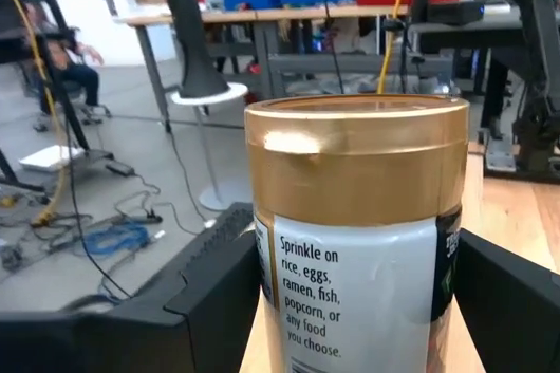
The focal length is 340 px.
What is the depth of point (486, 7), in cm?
106.0
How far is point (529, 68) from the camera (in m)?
0.60
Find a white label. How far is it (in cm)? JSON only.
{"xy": [356, 272], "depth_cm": 7.7}
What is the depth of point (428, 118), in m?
0.07
